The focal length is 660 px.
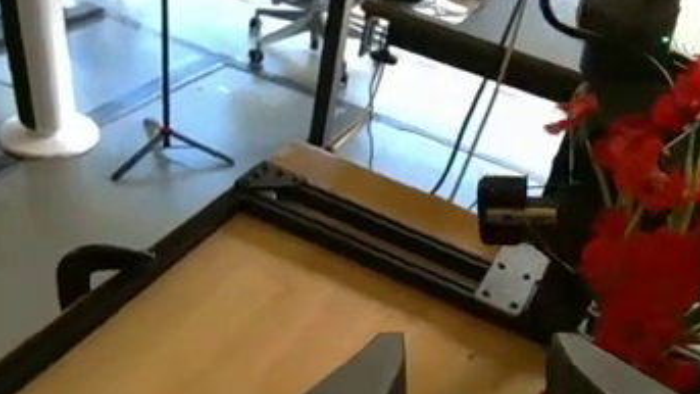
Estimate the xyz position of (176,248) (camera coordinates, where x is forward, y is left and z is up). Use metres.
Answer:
(0.667, 0.168, -0.051)

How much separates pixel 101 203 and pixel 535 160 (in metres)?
1.61

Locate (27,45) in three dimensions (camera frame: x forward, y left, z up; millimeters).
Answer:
(2112, 953, 445)

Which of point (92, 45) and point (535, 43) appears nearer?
point (535, 43)

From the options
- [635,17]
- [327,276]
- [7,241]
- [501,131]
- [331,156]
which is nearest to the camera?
[635,17]

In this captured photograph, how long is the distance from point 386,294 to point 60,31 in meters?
1.82

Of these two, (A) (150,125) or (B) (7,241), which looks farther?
(A) (150,125)

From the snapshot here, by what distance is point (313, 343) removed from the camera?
23.91 inches

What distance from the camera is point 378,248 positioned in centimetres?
71.9

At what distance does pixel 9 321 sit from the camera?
1657 mm

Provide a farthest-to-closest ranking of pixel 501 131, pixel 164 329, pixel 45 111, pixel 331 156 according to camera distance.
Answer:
1. pixel 501 131
2. pixel 45 111
3. pixel 331 156
4. pixel 164 329

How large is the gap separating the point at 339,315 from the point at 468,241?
0.21 metres

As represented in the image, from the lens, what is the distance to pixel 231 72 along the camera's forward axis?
9.621ft

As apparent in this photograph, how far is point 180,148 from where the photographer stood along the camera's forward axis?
239.2cm

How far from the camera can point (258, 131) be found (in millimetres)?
2572

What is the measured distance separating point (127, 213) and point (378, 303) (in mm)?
1559

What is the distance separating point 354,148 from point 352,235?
183.5cm

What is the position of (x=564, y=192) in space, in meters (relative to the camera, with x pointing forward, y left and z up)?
(0.424, -0.141, 0.003)

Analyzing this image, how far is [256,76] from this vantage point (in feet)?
9.68

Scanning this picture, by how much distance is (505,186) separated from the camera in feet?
1.39

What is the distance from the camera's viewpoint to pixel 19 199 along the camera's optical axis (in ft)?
6.70

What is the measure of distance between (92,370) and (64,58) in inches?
73.71
